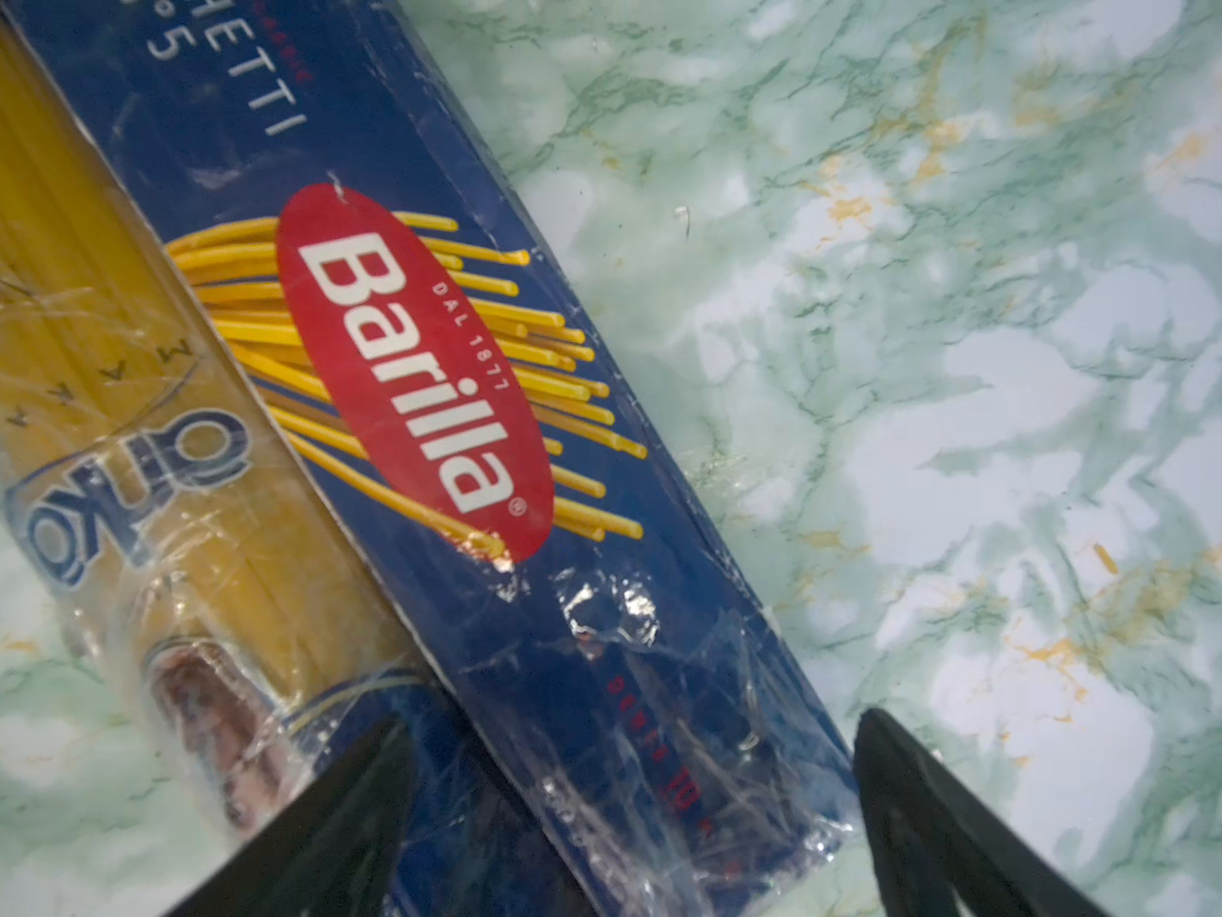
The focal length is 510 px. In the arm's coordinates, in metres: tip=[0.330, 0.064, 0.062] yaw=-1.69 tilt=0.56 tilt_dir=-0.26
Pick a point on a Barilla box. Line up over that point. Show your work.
Barilla box: at (277, 125)
Where the gripper would land: (623, 720)
Gap right in the picture ~ -0.073 m
Gap up in the picture ~ 0.113 m
Picture right, in the arm's axes = (cos(yaw), sin(yaw)) = (cos(-1.69), sin(-1.69)) = (-0.119, -0.993)
Picture up, in the arm's axes = (-sin(yaw), cos(yaw)) = (0.993, -0.119)
Move = gap right * picture right + gap up * picture up = -0.073 * (-0.119, -0.993) + 0.113 * (0.993, -0.119) = (0.121, 0.059) m
Goal = tip + move = (0.330, 0.064) + (0.121, 0.059) = (0.451, 0.123) m
Length of the move = sqrt(0.121**2 + 0.059**2) = 0.135 m
Lined up before moving (within 0.02 m)? 0.135 >= 0.02, so no
